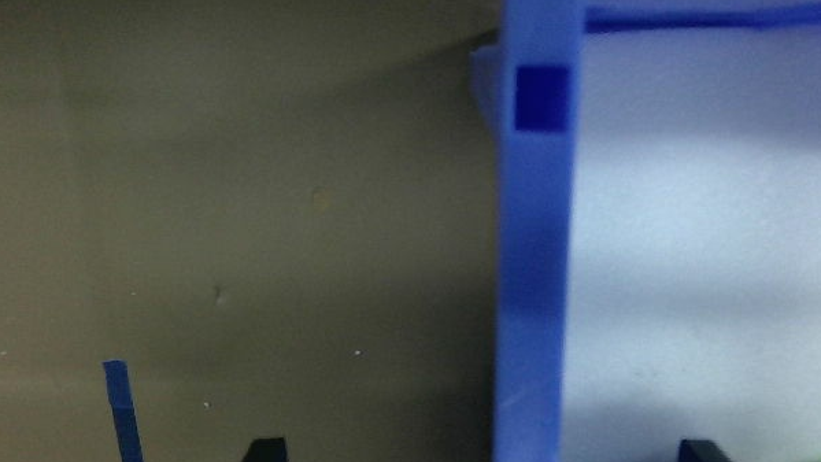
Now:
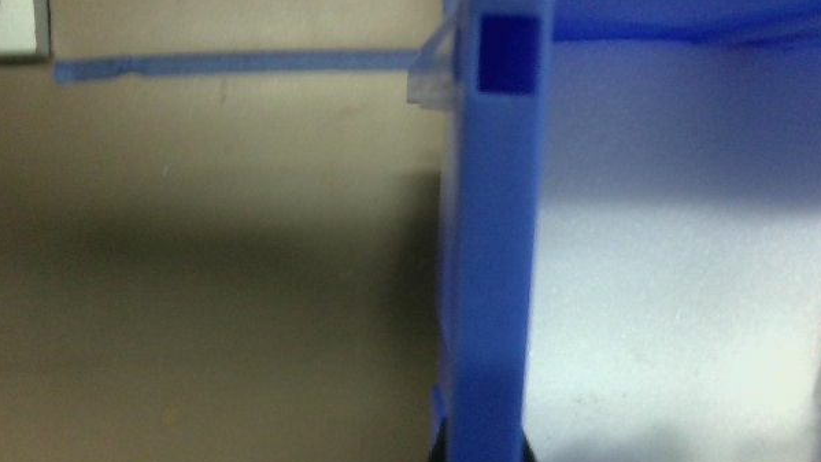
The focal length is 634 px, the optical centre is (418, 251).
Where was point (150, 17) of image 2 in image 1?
out of view
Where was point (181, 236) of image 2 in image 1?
out of view
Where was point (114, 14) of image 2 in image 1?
out of view
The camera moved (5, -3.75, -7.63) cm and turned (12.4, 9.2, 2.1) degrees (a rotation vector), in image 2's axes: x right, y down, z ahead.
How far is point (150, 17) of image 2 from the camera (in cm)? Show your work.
Match in image 1: out of view, so can't triangulate
Depth: about 28.9 cm
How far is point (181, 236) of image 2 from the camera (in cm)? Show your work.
Match in image 1: out of view, so can't triangulate
Depth: about 29.7 cm
